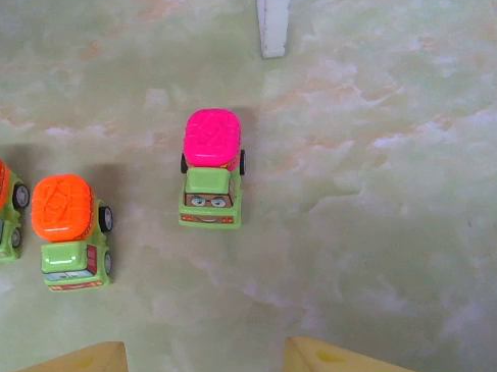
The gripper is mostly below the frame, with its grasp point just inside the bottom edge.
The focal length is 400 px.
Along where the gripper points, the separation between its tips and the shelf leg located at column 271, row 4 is 5.3 in.
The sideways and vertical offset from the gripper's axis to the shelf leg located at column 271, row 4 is 1.3 in right and 3.1 in up.
